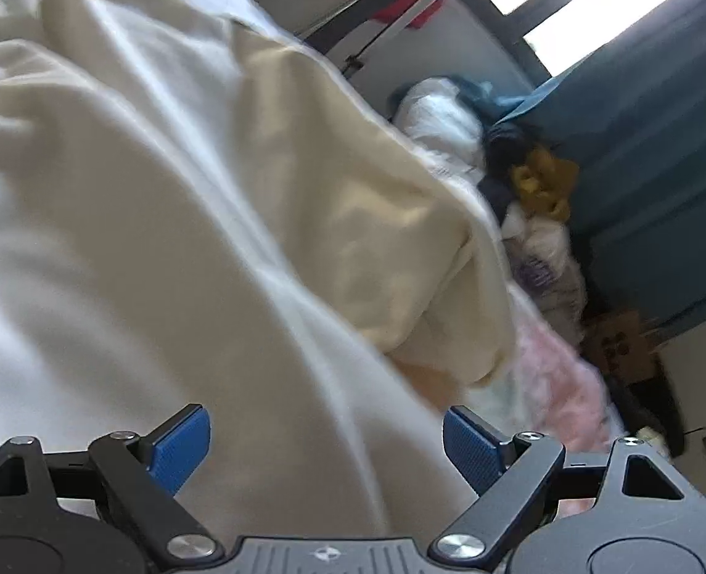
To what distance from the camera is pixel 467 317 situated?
1.177 ft

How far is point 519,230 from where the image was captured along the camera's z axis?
44.90 inches

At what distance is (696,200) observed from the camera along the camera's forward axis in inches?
56.13

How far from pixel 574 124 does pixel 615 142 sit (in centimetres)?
20.4

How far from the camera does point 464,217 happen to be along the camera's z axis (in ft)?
1.112

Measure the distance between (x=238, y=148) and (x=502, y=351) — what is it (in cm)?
26.0

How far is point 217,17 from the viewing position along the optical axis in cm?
32.6

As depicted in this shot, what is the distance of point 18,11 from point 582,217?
1.768 meters

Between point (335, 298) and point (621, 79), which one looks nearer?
point (335, 298)

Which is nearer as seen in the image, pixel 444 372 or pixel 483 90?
pixel 444 372

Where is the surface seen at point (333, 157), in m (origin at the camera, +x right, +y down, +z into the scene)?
(-0.014, -0.098, 0.344)

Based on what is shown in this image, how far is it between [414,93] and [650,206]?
103.2 cm

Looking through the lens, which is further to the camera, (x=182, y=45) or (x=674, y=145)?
(x=674, y=145)

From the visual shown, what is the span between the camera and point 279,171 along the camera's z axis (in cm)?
31.5

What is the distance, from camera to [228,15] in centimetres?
33.7

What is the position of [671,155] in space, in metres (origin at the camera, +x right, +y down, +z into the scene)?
(1.171, -0.487, 1.360)

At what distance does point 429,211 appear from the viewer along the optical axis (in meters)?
0.336

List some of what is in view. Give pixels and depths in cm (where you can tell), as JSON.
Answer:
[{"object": "cardboard box", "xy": [626, 348], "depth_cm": 153.9}, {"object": "teal curtain", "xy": [693, 132], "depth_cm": 127.9}, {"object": "white garment", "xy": [77, 219]}]
